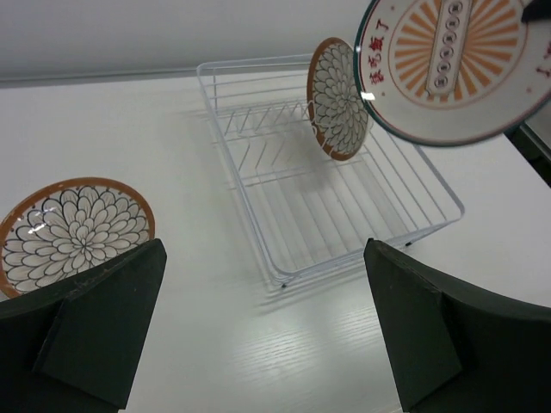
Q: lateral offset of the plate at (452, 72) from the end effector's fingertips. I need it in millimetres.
180 mm to the right.
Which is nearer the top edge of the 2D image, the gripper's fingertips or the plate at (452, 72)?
The plate at (452, 72).
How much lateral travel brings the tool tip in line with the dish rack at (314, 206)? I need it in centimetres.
7.2 cm to the right.
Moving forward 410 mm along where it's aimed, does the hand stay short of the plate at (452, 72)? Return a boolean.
False
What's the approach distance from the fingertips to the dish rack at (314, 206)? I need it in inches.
Around 11.8 in.
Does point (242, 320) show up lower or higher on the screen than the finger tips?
Lower.
